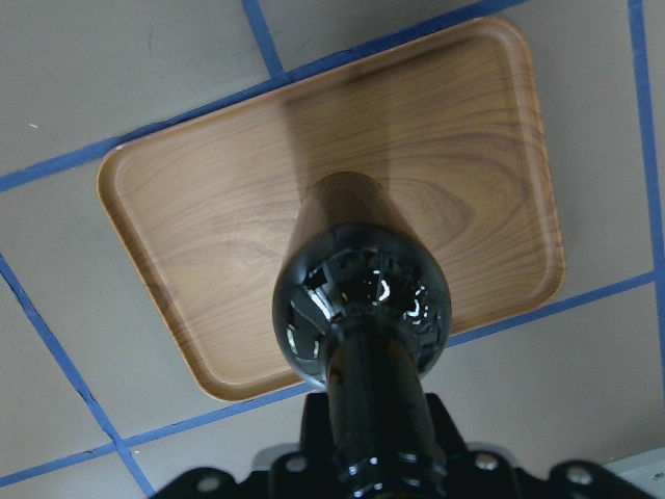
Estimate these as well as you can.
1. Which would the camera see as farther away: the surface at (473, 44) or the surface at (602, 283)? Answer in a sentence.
My answer is the surface at (602, 283).
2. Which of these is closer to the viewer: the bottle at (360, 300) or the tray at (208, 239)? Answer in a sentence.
The bottle is nearer.
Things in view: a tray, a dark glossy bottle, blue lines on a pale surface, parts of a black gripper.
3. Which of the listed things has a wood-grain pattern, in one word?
Tray
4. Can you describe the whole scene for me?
A dark, shiny bottle is seen from above, in front of a wood-patterned tray with rounded corners. The tray rests on a pale grey surface crossed by blue lines, and parts of a black gripper show at the bottom of the view.
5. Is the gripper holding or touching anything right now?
Yes, it appears to be holding a dark, glossy bottle by its neck.
